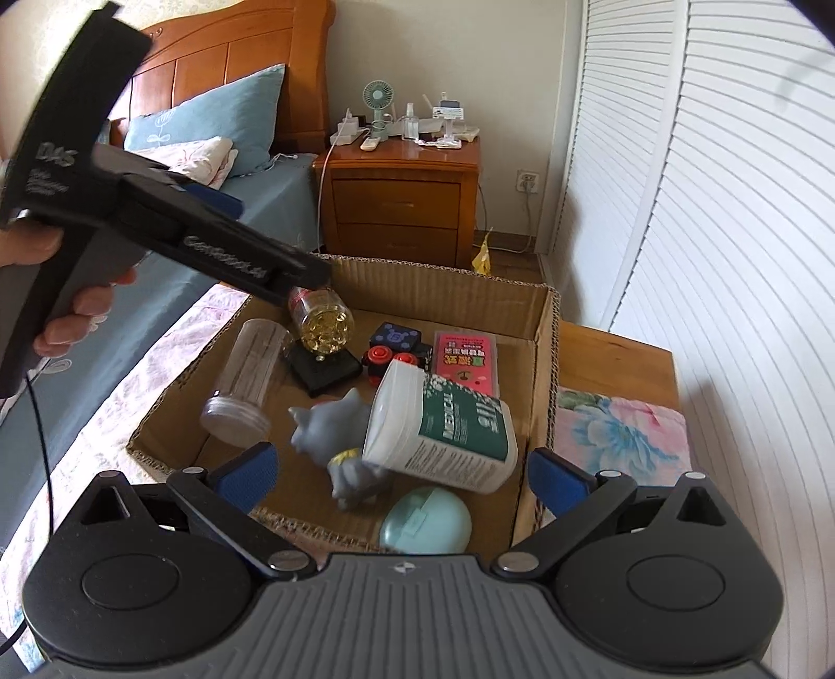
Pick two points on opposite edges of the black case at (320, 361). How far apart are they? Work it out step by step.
True size ≈ 4.9 cm
Endpoints: (294, 375), (345, 349)
Size in pixels = √((345 - 294)² + (375 - 349)²) = 57 px
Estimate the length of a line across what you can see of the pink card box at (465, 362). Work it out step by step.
True size ≈ 5.3 cm
Endpoints: (433, 360), (496, 365)
Size in pixels = √((496 - 433)² + (365 - 360)²) = 63 px
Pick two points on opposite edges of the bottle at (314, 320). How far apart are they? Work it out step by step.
True size ≈ 4.3 cm
Endpoints: (297, 329), (345, 305)
Size in pixels = √((345 - 297)² + (329 - 305)²) = 54 px
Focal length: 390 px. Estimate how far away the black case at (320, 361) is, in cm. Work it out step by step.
Depth = focal length × true size / size in pixels = 390 × 4.9 / 57 = 33.5 cm
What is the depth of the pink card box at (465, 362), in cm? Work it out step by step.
Depth = focal length × true size / size in pixels = 390 × 5.3 / 63 = 32.8 cm
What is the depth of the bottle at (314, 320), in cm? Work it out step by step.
Depth = focal length × true size / size in pixels = 390 × 4.3 / 54 = 31.1 cm
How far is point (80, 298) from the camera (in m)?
0.133
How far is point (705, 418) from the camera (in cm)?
37.4
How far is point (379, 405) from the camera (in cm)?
23.3
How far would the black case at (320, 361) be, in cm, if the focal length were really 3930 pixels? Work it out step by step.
Depth = focal length × true size / size in pixels = 3930 × 4.9 / 57 = 337.8 cm
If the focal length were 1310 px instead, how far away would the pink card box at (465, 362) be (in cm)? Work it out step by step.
Depth = focal length × true size / size in pixels = 1310 × 5.3 / 63 = 110.2 cm
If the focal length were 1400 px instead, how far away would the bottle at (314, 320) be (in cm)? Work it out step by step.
Depth = focal length × true size / size in pixels = 1400 × 4.3 / 54 = 111.5 cm
